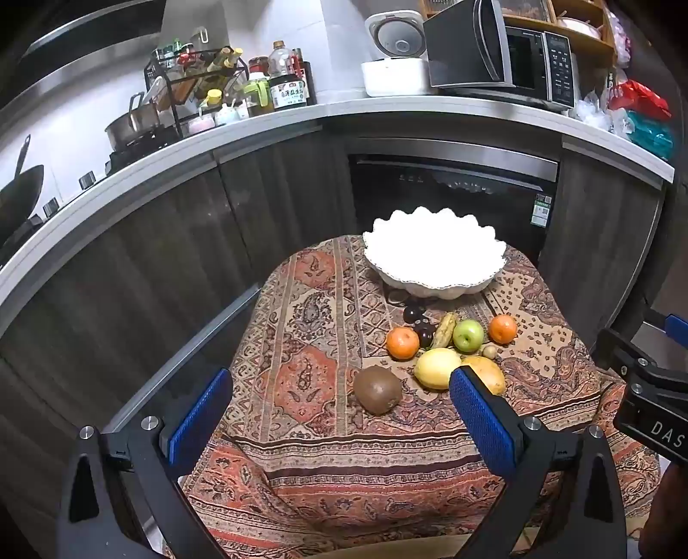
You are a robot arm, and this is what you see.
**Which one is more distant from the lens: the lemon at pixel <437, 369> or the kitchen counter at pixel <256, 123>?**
the kitchen counter

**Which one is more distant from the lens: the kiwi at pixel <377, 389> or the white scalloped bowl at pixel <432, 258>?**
the white scalloped bowl

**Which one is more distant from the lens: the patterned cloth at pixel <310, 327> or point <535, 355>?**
the patterned cloth at pixel <310, 327>

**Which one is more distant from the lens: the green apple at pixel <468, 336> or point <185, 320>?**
point <185, 320>

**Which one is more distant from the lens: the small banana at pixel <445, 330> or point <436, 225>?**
point <436, 225>

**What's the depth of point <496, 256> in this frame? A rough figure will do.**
45cm

